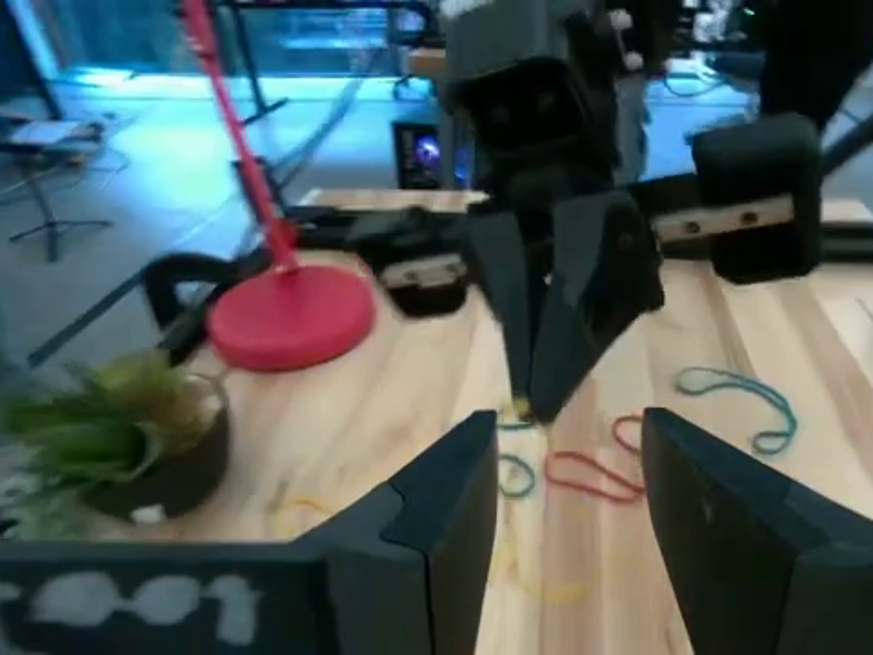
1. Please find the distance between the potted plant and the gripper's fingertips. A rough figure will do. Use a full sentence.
Right now, the potted plant is 316 millimetres from the gripper tips.
